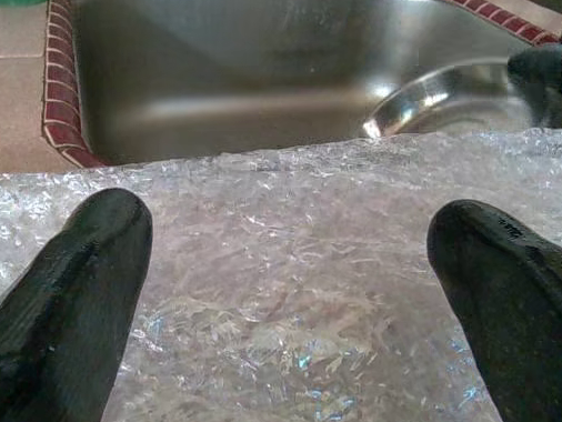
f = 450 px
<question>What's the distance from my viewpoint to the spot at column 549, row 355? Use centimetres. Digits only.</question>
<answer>7.0</answer>
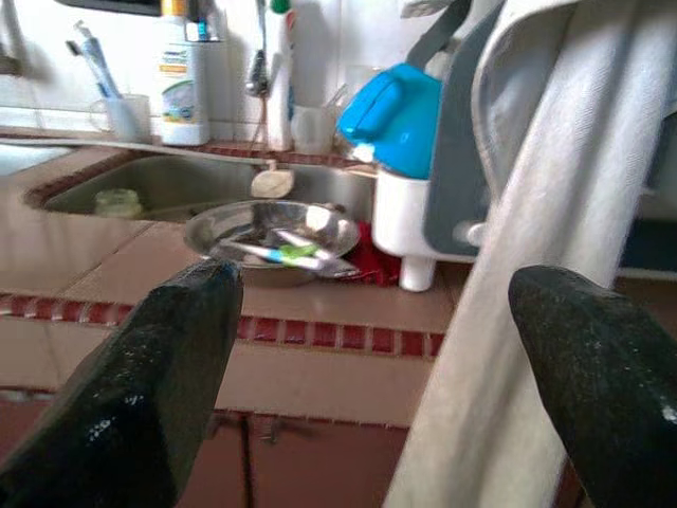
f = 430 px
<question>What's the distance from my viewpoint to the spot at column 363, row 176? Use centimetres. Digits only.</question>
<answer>63.6</answer>
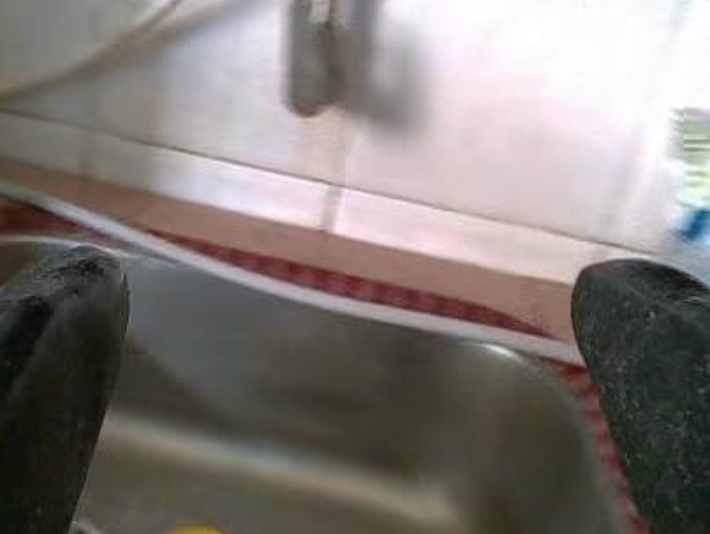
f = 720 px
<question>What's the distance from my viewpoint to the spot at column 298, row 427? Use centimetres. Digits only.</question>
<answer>47.0</answer>
